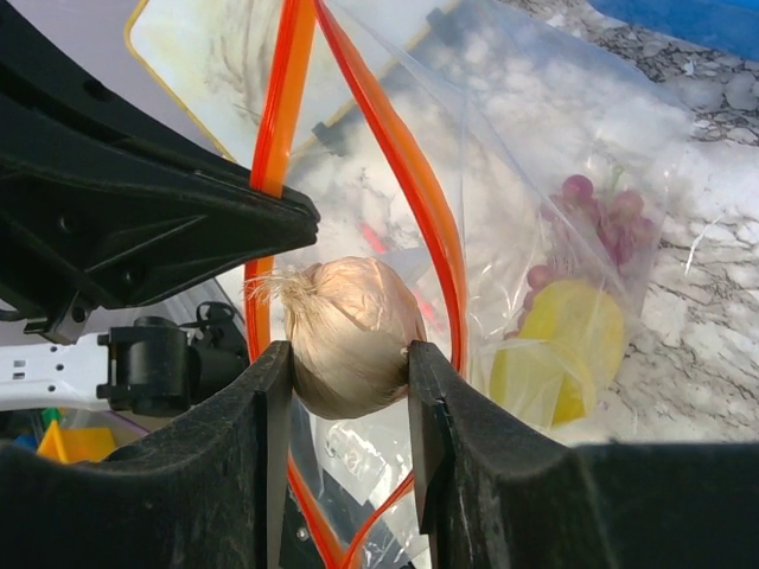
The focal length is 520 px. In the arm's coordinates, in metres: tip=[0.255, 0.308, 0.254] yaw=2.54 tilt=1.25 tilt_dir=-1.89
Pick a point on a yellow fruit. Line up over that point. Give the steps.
Yellow fruit: pixel (560, 350)
Where the gripper would land: (354, 351)
Error right in the picture ≈ -0.002 m
Error up in the picture ≈ 0.019 m
Picture right, in the arm's axes = (cos(yaw), sin(yaw)) = (cos(2.54), sin(2.54)) = (-0.824, 0.566)
Picture up, in the arm's axes = (-sin(yaw), cos(yaw)) = (-0.566, -0.824)
Move = error right × picture right + error up × picture up = -0.002 × (-0.824, 0.566) + 0.019 × (-0.566, -0.824) = (-0.009, -0.017) m
Goal = tip + move = (0.255, 0.308) + (-0.009, -0.017) = (0.246, 0.291) m
Length of the move = √((-0.009)² + (-0.017)²) = 0.019 m
Lined up already (within 0.02 m)? 0.019 < 0.02, so yes
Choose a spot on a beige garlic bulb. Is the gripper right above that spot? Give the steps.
Beige garlic bulb: pixel (349, 332)
Where the gripper would land: (354, 351)
Error right in the picture ≈ 0.008 m
Error up in the picture ≈ 0.003 m
Picture right, in the arm's axes = (cos(yaw), sin(yaw)) = (cos(2.54), sin(2.54)) = (-0.824, 0.566)
Picture up, in the arm's axes = (-sin(yaw), cos(yaw)) = (-0.566, -0.824)
Move = error right × picture right + error up × picture up = 0.008 × (-0.824, 0.566) + 0.003 × (-0.566, -0.824) = (-0.008, 0.002) m
Goal = tip + move = (0.255, 0.308) + (-0.008, 0.002) = (0.247, 0.310) m
Length of the move = √((-0.008)² + 0.002²) = 0.008 m
Lined up (within 0.02 m)? 0.008 < 0.02, so yes
